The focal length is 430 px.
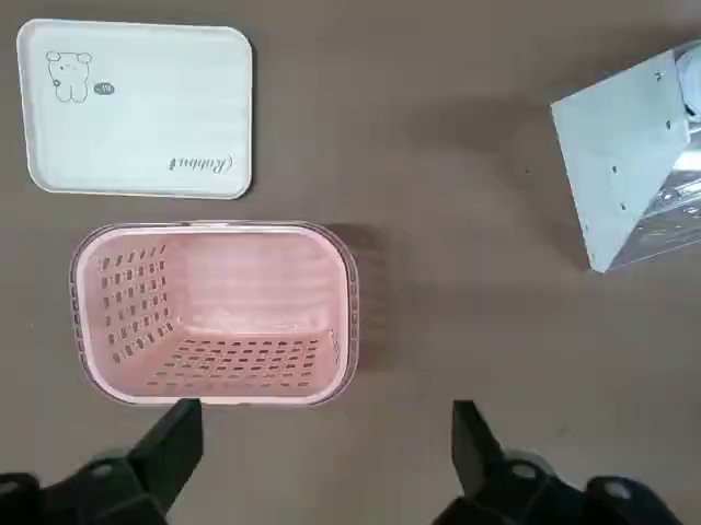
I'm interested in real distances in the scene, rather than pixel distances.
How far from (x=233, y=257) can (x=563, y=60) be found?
520mm

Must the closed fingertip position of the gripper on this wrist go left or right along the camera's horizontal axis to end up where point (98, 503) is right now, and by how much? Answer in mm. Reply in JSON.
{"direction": "left", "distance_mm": 42}

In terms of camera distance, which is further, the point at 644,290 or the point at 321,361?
the point at 644,290

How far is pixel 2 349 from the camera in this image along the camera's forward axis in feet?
2.065

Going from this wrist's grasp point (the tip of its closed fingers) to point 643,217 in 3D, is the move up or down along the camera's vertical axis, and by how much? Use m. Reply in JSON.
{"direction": "up", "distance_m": 0.107}

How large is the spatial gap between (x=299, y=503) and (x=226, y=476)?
12.4 centimetres

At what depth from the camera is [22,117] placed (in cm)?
57.3

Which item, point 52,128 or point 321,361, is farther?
point 52,128

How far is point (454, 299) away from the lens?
0.614m

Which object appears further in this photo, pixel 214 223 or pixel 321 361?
pixel 321 361

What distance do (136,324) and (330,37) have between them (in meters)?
0.446

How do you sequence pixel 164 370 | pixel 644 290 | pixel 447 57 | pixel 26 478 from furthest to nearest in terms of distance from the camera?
1. pixel 644 290
2. pixel 447 57
3. pixel 164 370
4. pixel 26 478

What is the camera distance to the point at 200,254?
60.2cm

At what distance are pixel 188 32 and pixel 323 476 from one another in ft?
2.190

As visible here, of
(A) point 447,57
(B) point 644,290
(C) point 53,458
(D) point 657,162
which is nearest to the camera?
(D) point 657,162

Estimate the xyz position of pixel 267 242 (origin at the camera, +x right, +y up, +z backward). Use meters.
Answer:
(-0.119, 0.037, -0.598)

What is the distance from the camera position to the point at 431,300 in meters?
0.614

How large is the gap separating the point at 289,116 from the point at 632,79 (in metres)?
0.393

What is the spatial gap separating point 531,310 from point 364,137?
34.4 centimetres

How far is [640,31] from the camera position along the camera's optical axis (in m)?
0.551

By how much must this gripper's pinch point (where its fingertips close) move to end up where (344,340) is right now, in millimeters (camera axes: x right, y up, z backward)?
(0, -24, -284)

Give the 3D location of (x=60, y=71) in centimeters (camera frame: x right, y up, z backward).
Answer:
(-38.8, 26.3, -56.1)

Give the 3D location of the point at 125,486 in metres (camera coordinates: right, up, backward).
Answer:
(-0.049, -0.047, -0.091)

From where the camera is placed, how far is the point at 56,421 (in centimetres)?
65.0

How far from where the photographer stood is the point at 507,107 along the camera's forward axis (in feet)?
1.866

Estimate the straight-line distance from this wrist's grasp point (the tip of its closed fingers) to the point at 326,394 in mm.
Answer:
309

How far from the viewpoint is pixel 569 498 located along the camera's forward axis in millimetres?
94
